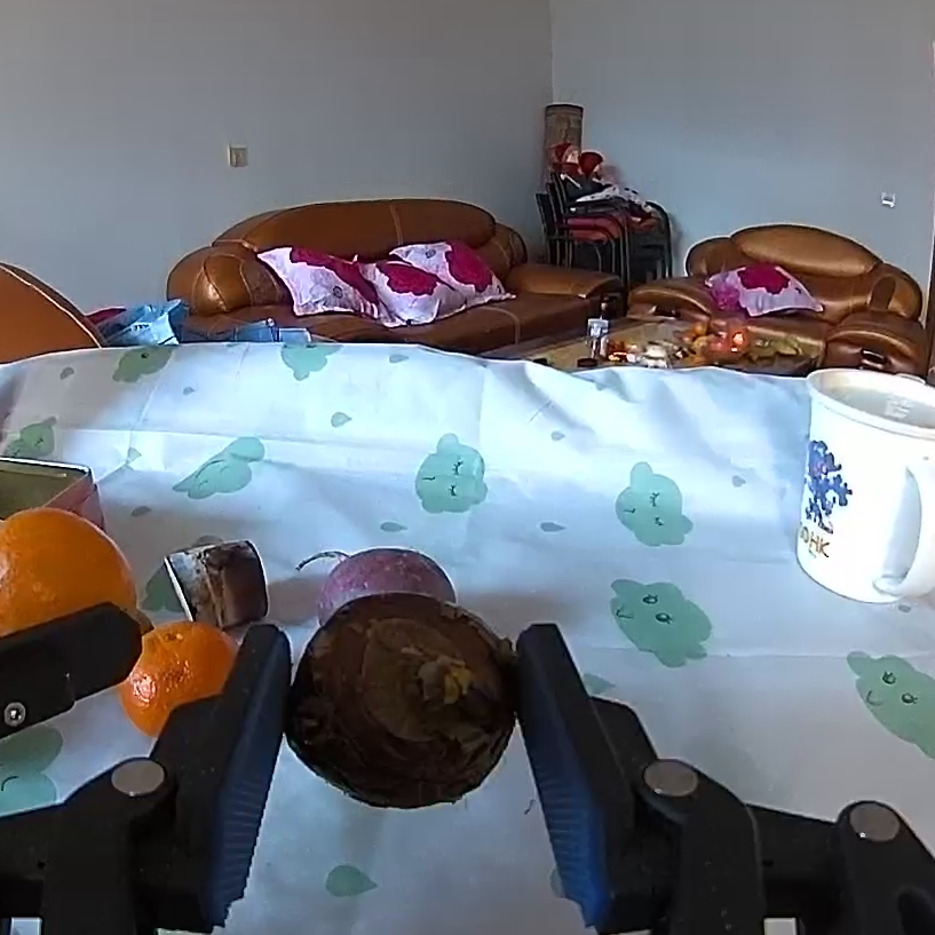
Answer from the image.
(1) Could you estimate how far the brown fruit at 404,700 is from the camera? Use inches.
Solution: Estimated at 4.2 inches.
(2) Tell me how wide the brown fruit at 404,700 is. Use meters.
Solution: 0.037 meters
